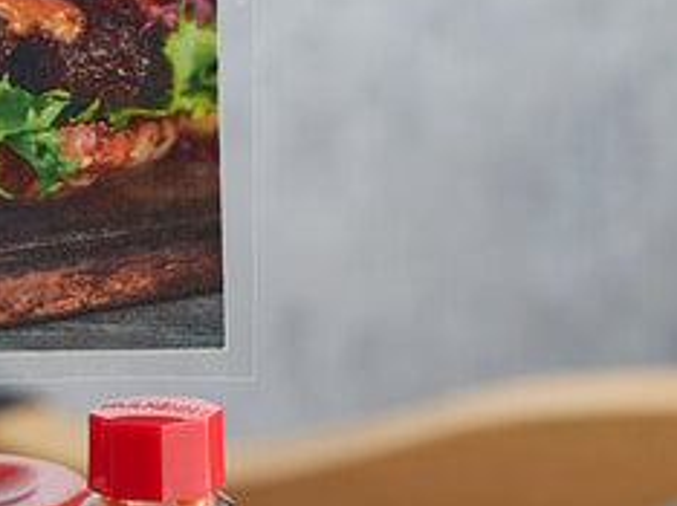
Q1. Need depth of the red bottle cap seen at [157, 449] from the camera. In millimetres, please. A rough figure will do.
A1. 698

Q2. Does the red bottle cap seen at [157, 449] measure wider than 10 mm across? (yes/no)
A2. Yes

